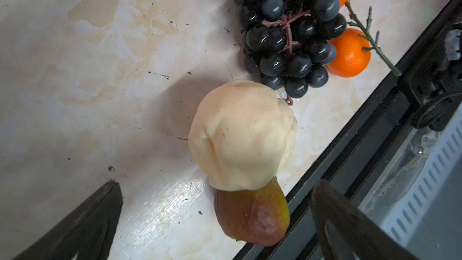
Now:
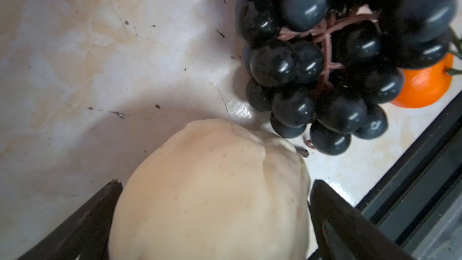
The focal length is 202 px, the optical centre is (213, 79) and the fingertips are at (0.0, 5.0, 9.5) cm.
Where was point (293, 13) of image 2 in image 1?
[267, 11]
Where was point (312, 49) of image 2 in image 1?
[280, 31]
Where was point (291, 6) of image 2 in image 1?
[266, 7]
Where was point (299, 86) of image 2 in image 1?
[274, 52]
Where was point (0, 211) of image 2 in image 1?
[92, 134]
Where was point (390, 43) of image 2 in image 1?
[319, 27]
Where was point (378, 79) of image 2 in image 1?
[317, 46]
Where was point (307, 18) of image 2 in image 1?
[275, 13]
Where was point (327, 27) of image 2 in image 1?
[287, 20]
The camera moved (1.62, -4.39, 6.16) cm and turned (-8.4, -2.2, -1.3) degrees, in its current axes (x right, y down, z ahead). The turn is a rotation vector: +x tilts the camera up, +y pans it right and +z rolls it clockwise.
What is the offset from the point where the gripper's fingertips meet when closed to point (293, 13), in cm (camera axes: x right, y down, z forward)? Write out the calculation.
Match in image 1: (267, 11)
Lens distortion: small, but non-square pixels can throw off triangulation
Depth by eye ≈ 7.6 cm
Right of the camera ≈ 3.0 cm
Down from the camera ≈ -2.3 cm
From the fingertips = (right, down, depth) - fingertips = (3.0, -2.3, 7.6) - (0.0, 5.0, 9.5) = (3.0, -7.3, -1.9) cm
Is that point where the fingertips would close? no
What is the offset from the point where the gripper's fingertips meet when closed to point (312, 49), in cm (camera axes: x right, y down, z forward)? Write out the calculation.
Match in image 1: (280, 31)
Lens distortion: small
With the camera's turn undone = (280, 31) rotated by (8.4, 2.2, 1.3) degrees = (294, -1)
Parallax in y = -1 - 49 = -50 px
Pixels from centre = -1 - 79 = -80 px
Depth = (focal length · move down - pixels from centre · move ahead) / parallax = (202 · (-4.39) - (-80) · 6.16) / (-50) = (-886.78 - (-492.8)) / (-50) = -393.98 / (-50) = 7.9 cm
Right of the camera = (x - centre x) · depth / focal length = (312 - 213) · 7.9 / 202 = 3.9 cm
Down from the camera = (y - centre y) · depth / focal length = (49 - 79) · 7.9 / 202 = -1.2 cm
From the fingertips = (right, down, depth) - fingertips = (3.9, -1.2, 7.9) - (0.0, 5.0, 9.5) = (3.9, -6.2, -1.6) cm
Is that point where the fingertips would close? no
